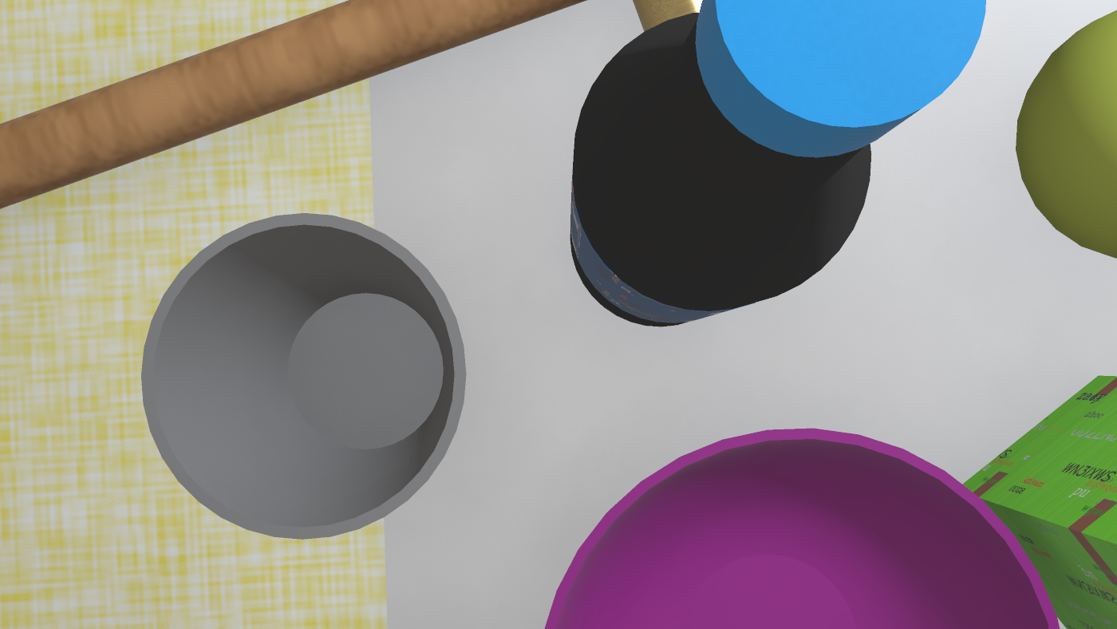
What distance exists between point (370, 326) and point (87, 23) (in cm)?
14.3

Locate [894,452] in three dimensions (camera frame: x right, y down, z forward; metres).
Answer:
(0.094, 0.039, 0.287)

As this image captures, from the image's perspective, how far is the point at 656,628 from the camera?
1.094 feet

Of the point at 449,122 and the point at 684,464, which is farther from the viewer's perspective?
the point at 449,122

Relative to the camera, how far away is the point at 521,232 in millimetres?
344

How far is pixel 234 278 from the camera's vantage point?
27.9cm

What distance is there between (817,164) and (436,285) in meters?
0.139

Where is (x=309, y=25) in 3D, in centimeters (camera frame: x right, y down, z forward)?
(-7.9, -9.1, 32.3)

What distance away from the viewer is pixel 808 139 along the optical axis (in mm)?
120

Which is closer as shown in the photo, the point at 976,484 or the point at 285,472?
the point at 285,472

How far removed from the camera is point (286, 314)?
324 mm

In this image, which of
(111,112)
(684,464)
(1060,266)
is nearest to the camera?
(684,464)

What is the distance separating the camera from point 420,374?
33.9 cm

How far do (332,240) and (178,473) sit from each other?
0.234ft

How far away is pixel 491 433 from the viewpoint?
0.342m

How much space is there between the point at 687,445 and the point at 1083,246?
0.138 meters

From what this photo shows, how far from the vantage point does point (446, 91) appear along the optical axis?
0.347 m
